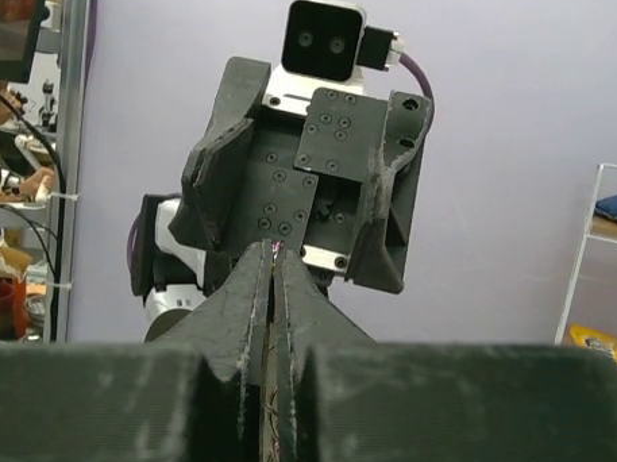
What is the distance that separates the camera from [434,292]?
2.669 feet

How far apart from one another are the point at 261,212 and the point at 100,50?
1.860ft

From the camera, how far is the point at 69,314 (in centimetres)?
77.3

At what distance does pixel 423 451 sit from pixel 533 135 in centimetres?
80.2

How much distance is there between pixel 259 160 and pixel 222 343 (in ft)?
0.612

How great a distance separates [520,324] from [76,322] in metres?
0.672

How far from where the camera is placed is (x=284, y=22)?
698 mm

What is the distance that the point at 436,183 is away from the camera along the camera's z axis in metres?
0.769

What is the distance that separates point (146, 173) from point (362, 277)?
584 millimetres

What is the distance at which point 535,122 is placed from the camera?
75.1 cm

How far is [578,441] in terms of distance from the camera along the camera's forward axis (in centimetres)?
3.3

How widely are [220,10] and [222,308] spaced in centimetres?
67.6

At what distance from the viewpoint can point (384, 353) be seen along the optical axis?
1.48 inches

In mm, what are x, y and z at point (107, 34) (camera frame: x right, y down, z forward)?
(-273, -267, 687)

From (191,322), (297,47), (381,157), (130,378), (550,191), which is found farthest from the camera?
(550,191)

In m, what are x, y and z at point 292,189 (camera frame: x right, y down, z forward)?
(-0.008, -0.020, 0.252)

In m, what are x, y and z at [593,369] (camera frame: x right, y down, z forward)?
(0.018, 0.009, 0.035)

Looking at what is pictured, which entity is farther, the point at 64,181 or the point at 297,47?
the point at 64,181

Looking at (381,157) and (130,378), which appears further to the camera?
(381,157)

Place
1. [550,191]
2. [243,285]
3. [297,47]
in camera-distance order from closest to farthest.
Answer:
[243,285]
[297,47]
[550,191]

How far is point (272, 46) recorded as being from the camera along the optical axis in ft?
2.310

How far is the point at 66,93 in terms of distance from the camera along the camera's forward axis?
0.686 meters

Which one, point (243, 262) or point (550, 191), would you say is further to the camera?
point (550, 191)
